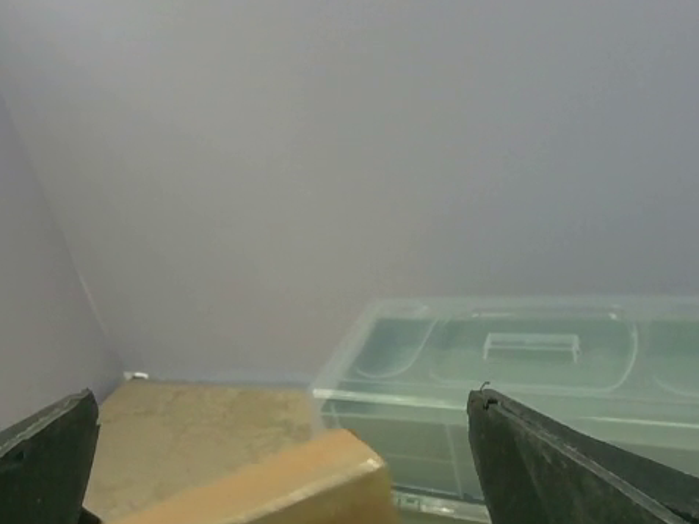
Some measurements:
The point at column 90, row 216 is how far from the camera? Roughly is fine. 41 inches
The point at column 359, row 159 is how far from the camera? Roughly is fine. 32 inches
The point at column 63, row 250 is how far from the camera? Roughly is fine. 43 inches
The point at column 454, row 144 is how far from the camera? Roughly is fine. 30 inches
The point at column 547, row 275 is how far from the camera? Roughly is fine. 32 inches
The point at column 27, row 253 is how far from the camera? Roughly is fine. 40 inches
